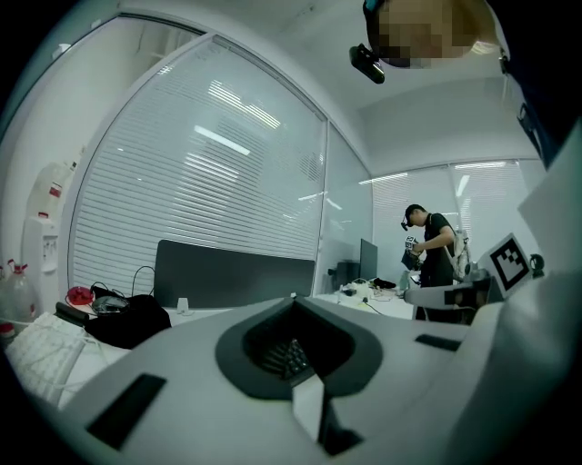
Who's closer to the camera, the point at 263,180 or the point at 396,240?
The point at 263,180.
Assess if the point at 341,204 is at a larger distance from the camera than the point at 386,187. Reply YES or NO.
NO.
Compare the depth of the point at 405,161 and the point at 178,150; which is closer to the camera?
The point at 178,150.
